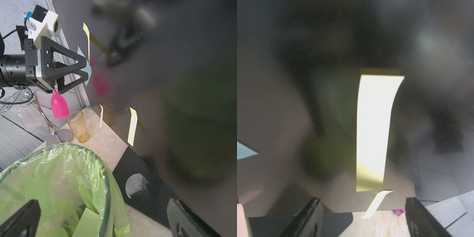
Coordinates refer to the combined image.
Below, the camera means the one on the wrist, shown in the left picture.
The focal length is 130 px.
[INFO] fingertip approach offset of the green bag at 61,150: 7 in
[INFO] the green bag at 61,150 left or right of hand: Left
